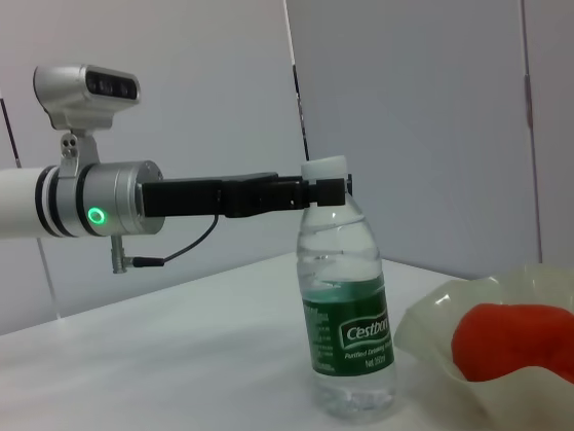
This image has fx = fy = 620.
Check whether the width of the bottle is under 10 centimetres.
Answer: Yes
